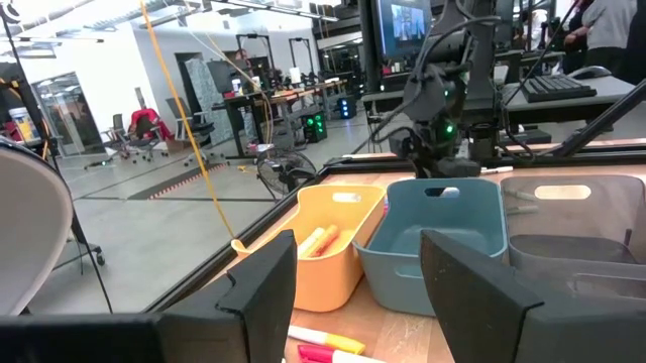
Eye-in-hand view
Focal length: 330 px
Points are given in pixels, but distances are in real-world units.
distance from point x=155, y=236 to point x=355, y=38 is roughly 376.1 cm
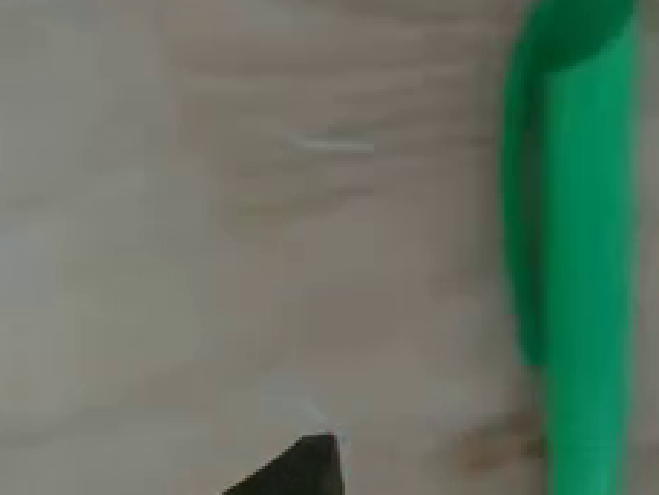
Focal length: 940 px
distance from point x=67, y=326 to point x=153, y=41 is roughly 4.3 cm
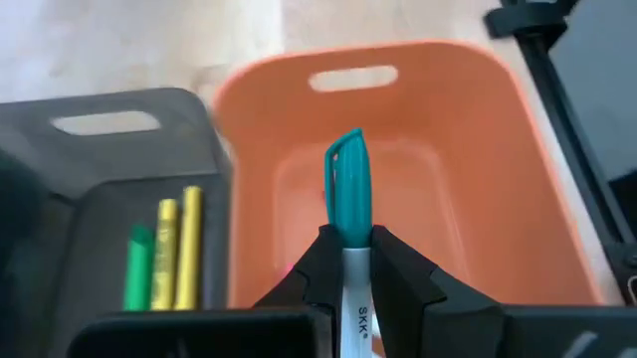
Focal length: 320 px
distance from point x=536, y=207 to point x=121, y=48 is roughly 33.3 cm
